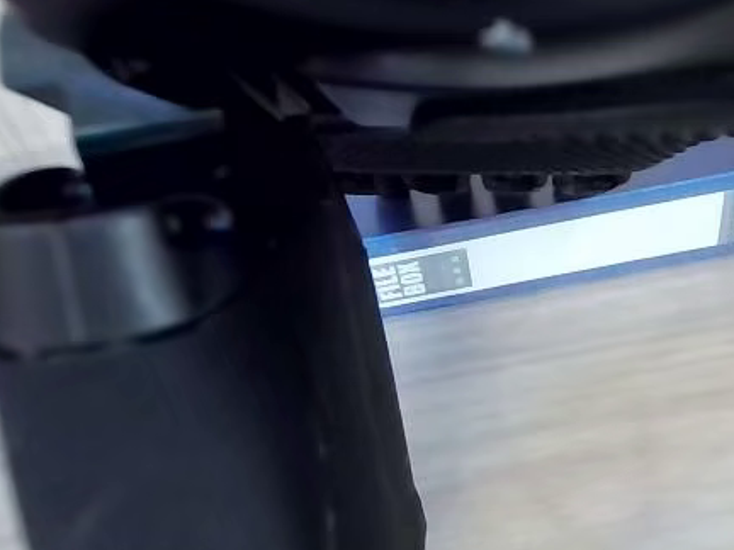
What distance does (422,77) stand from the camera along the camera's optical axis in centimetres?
5.2

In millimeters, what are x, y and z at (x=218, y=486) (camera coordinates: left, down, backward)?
(12, 18, -44)

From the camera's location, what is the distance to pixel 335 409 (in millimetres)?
53

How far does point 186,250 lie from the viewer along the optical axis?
41 millimetres

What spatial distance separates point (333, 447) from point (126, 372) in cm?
2.0

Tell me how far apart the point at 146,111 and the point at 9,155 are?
0.410m

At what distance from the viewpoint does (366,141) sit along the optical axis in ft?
0.227

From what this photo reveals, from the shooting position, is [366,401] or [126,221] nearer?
[126,221]

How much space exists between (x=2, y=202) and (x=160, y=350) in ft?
0.057

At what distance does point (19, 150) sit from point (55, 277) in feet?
1.375

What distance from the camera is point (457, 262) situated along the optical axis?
0.567 feet

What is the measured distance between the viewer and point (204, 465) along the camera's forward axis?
4.4 cm

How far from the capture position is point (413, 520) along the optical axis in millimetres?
68

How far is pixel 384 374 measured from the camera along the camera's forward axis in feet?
0.221

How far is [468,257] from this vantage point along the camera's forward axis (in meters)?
0.172

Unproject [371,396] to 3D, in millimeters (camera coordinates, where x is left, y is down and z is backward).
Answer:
(-1, 15, -61)

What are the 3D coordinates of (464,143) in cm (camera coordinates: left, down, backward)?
(-1.3, -1.7, -6.8)
